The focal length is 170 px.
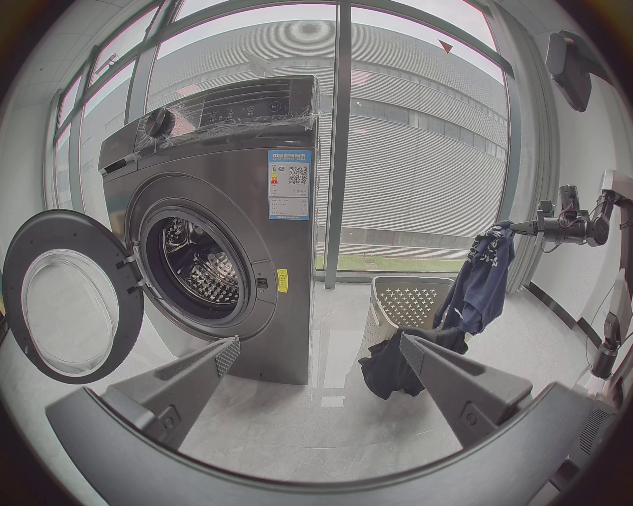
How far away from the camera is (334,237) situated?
0.96 m

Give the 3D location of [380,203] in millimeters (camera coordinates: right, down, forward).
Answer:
(411, -313, 1022)

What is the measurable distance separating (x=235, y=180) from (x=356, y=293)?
3.237ft

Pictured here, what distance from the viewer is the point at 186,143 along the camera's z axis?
219mm

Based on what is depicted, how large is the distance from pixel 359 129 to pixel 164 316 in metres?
1.25

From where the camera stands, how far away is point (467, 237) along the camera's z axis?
112.2 centimetres

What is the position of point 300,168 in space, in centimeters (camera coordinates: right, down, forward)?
(-2.2, -12.7, 24.3)

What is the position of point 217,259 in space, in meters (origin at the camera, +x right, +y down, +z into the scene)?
(-0.406, 0.029, 0.647)

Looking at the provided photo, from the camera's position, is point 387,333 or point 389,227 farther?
point 389,227

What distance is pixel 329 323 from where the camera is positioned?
2.722 ft

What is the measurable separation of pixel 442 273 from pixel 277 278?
144.9 cm

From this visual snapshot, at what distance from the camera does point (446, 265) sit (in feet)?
4.04

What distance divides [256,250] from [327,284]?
83.5cm

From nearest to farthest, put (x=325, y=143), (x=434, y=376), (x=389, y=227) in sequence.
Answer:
(x=434, y=376)
(x=325, y=143)
(x=389, y=227)

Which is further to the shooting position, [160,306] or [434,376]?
[160,306]

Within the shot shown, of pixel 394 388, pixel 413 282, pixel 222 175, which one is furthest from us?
pixel 413 282

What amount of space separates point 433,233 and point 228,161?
133.1 cm

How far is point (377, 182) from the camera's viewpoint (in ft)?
3.18

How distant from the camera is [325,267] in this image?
1047 millimetres

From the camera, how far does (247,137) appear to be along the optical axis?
0.724ft

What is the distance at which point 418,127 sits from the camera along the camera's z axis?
0.80 meters

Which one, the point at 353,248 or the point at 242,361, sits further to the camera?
the point at 353,248

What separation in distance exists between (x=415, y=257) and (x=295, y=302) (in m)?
1.16
